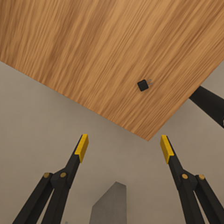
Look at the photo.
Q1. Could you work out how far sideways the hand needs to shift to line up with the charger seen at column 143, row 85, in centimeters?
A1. right: 5.9 centimeters

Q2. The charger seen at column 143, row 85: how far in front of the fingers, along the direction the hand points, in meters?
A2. 0.291 meters

